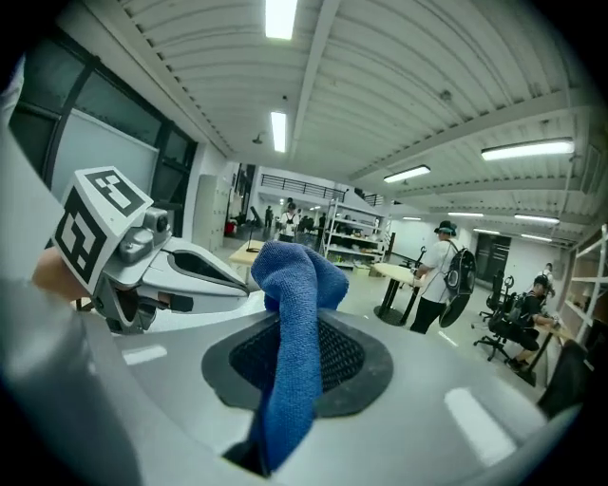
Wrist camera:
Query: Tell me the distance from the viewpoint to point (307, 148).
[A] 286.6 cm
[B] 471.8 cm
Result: A
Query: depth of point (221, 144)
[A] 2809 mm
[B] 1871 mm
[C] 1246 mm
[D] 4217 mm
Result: A
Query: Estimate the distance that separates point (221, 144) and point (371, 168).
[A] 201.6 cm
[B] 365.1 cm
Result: B
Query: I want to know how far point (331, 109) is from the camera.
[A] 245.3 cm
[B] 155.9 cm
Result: B
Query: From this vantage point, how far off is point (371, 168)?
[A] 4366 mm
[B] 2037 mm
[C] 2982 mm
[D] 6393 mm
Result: C
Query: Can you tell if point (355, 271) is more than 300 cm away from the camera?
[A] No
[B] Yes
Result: B
